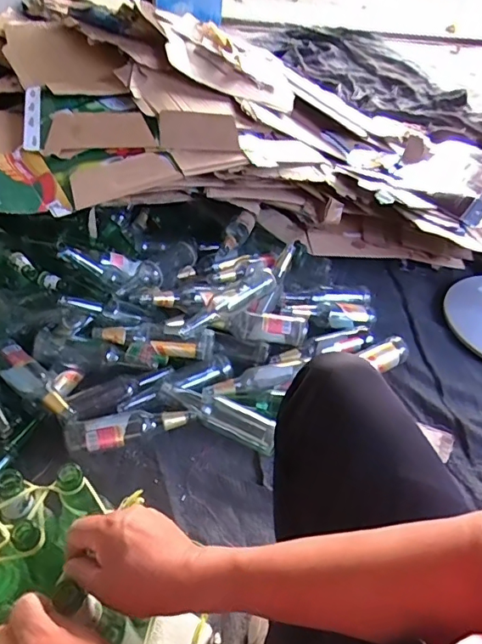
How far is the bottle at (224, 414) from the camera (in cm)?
102.3
